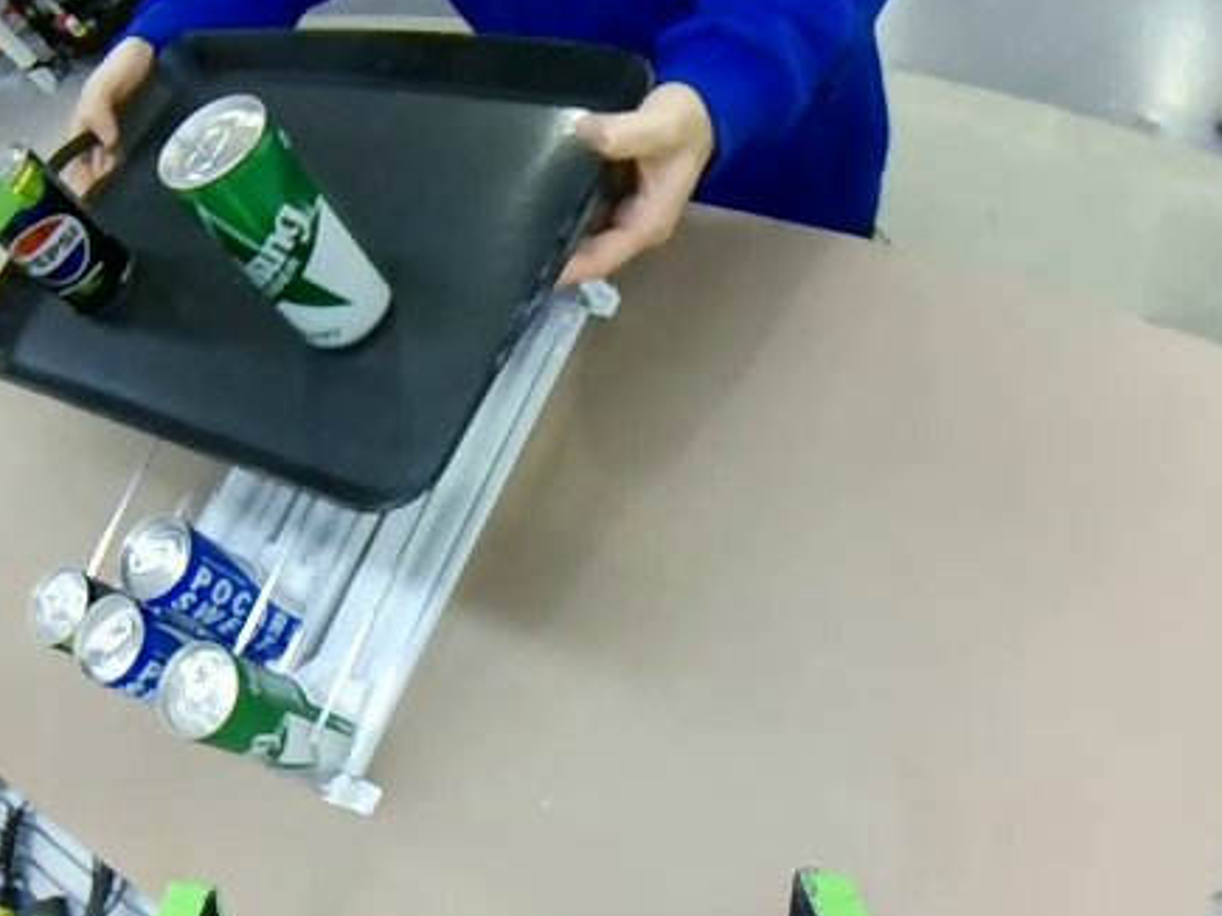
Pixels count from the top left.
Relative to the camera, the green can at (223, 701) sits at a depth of 50.4 centimeters.
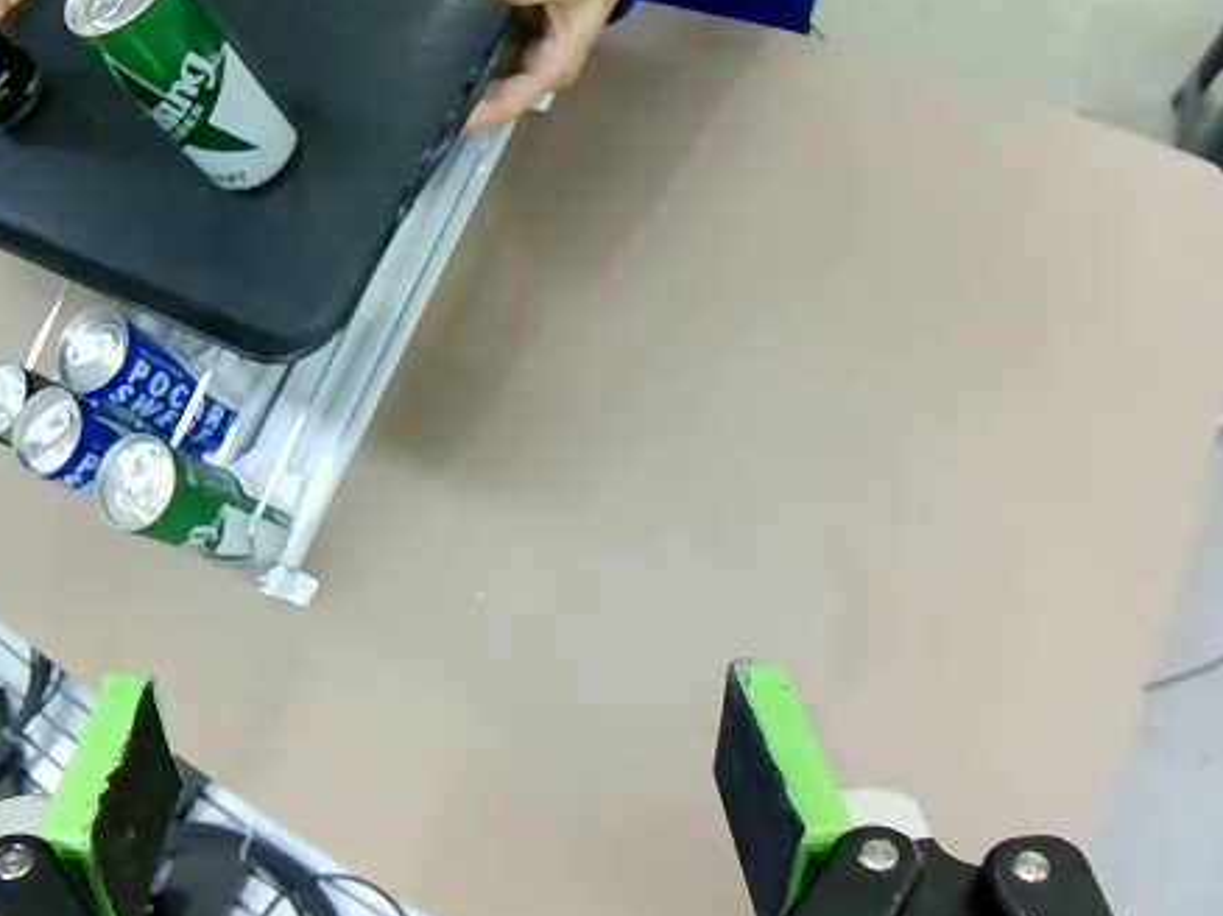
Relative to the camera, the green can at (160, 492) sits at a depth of 50.4 centimeters.
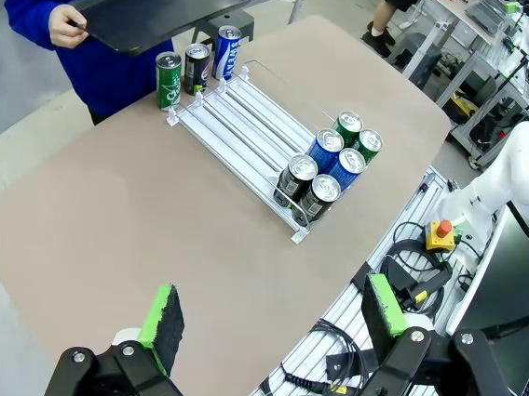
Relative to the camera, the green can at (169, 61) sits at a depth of 61.6 centimeters.
